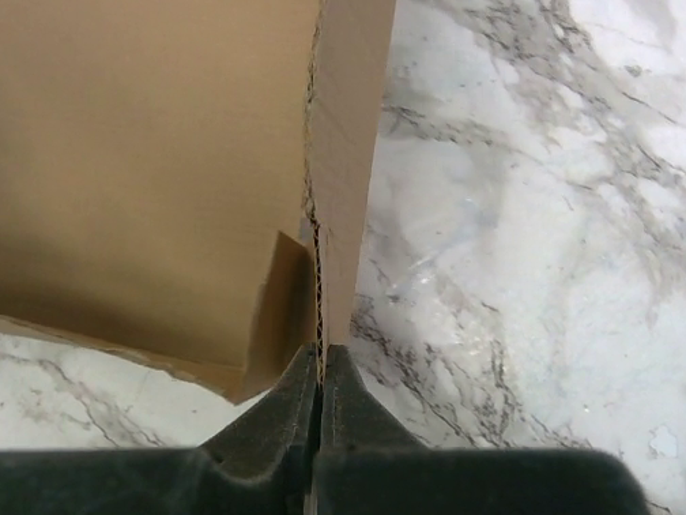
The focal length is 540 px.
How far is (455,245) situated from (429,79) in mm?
76

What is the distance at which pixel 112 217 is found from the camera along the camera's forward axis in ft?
0.808

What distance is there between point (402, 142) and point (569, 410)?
142 mm

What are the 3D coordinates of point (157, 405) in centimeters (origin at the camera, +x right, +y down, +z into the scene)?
(-8.7, 7.0, 24.8)

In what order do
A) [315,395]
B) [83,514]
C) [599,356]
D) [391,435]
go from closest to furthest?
[83,514]
[391,435]
[315,395]
[599,356]

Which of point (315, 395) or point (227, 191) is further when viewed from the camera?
point (227, 191)

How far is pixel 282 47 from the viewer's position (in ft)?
0.797

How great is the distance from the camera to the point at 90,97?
0.250 m

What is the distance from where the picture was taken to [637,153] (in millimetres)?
235

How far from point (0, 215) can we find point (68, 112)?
58 mm

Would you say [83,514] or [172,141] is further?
[172,141]

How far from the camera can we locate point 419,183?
0.243 meters

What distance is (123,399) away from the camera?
9.82 inches

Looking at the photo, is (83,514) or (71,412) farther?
(71,412)

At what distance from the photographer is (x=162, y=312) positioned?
0.793 feet

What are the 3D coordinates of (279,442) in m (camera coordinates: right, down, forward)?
(-0.010, 0.028, 0.080)

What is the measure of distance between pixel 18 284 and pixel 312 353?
18.5cm

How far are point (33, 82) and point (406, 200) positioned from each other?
0.596 ft

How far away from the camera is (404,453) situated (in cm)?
3.3

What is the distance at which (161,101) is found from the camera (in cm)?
24.7

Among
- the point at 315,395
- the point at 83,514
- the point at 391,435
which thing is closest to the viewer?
the point at 83,514

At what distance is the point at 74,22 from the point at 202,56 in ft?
0.208

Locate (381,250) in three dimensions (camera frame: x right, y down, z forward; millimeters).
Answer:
(18, -3, 242)
